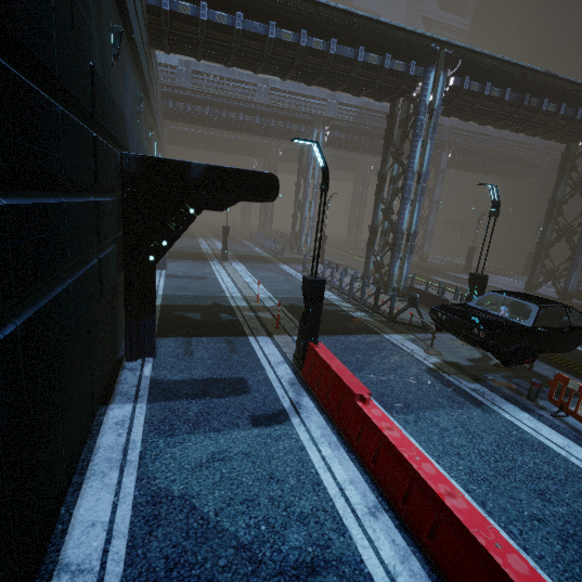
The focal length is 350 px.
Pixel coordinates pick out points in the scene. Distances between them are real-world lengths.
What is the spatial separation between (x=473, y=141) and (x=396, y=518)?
38.9 meters

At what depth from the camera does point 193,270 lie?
20939 millimetres

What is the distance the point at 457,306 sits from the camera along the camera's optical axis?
10.3 m

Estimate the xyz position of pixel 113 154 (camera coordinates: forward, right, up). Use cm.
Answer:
(680, -344, 263)

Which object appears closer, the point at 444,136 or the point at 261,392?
the point at 261,392

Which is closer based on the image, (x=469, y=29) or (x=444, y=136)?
(x=444, y=136)

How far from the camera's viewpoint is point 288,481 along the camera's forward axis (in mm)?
5354

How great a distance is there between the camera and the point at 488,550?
3654 millimetres

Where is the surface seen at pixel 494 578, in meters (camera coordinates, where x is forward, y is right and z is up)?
(3.55, 2.15, -3.03)

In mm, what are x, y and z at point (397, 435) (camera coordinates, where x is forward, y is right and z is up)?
(5513, 1711, -2334)

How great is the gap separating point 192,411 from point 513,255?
45.4 m

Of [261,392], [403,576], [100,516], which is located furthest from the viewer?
[261,392]

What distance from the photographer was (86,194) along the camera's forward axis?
201 inches

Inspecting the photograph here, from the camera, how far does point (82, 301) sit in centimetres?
463

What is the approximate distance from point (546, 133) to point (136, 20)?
23.0 m

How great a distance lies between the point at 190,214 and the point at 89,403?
4.71 metres

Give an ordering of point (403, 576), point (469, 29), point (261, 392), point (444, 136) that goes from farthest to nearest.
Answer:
point (469, 29) > point (444, 136) > point (261, 392) > point (403, 576)

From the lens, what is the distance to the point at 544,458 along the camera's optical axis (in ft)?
21.6

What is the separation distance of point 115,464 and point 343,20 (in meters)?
18.1

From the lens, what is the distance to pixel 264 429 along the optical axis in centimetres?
658

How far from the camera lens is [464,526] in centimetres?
395

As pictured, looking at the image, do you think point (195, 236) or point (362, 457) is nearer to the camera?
point (362, 457)

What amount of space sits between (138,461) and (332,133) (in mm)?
31160
